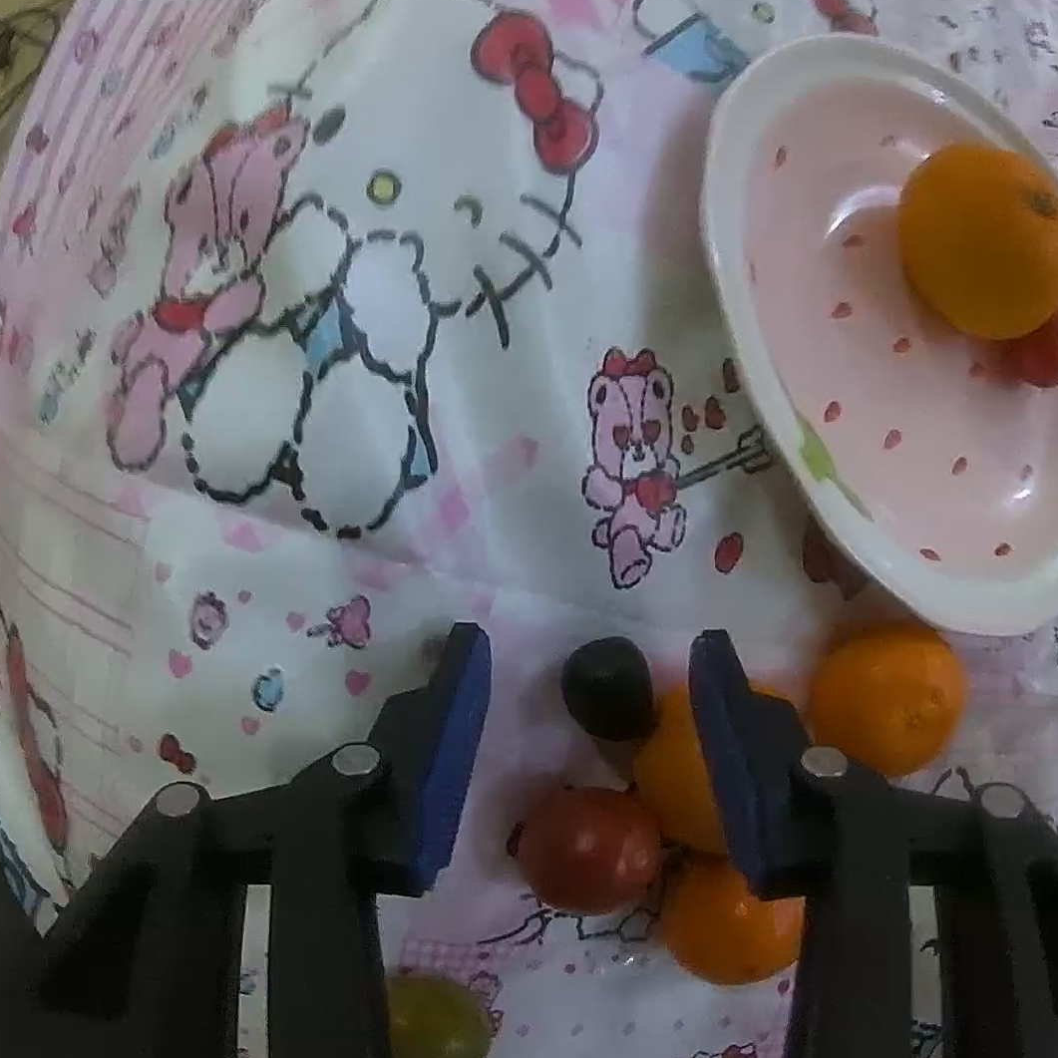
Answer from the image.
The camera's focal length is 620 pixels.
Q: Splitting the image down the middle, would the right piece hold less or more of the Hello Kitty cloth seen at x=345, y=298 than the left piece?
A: less
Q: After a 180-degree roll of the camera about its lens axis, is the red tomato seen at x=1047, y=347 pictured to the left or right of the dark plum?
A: left
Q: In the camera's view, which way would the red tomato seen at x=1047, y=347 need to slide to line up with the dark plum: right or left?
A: left
